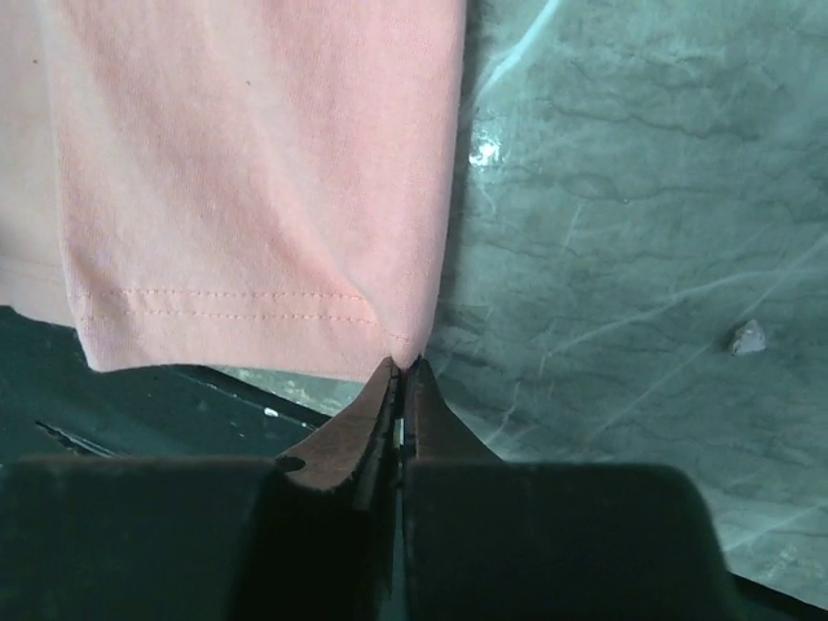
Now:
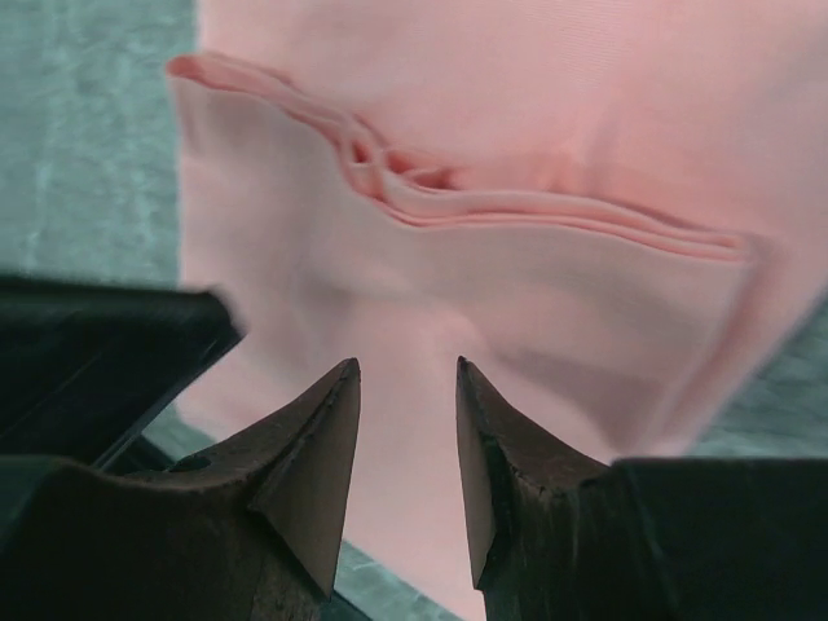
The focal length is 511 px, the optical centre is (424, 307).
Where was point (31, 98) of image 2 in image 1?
out of view
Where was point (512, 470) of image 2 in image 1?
on the gripper
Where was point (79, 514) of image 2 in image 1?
on the gripper
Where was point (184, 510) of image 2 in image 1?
on the gripper
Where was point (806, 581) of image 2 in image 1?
on the gripper
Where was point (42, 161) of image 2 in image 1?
out of view
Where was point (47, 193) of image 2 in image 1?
out of view
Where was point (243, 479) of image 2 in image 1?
on the gripper
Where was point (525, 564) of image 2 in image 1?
on the gripper
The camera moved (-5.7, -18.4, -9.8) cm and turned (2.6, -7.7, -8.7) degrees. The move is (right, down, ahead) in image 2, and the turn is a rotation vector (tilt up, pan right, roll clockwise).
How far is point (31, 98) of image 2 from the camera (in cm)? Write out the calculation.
Same point in image 1: out of view, so can't triangulate
Depth ≈ 29.8 cm
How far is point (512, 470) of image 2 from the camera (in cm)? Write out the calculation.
Same point in image 1: it moves with the camera, so can't triangulate
Depth ≈ 7.0 cm
